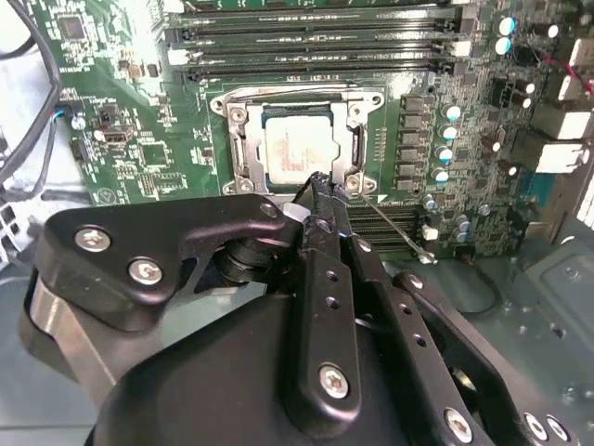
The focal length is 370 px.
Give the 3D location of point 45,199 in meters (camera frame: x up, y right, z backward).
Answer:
(0.016, -0.183, -0.267)

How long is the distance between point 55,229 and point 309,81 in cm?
17.4

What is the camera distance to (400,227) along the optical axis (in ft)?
0.853

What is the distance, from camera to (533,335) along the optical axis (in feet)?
0.689

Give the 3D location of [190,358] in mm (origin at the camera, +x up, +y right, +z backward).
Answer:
(-23, -18, -62)

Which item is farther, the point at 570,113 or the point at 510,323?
the point at 510,323

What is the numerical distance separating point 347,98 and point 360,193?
0.062 m

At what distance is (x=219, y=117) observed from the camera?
223mm

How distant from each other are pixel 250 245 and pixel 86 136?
17.8 centimetres

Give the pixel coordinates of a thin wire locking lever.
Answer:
[409,242]

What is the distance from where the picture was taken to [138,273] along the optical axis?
6.8 cm

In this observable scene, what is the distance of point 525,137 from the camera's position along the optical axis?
8.79 inches

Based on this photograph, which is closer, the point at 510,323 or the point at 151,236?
the point at 151,236

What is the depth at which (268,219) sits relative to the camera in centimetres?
10.9

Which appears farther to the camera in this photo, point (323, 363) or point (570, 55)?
point (570, 55)

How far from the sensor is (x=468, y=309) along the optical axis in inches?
9.15

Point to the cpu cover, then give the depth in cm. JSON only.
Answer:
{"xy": [355, 140], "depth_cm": 22.5}

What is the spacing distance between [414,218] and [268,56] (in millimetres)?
142

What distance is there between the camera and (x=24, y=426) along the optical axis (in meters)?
0.176
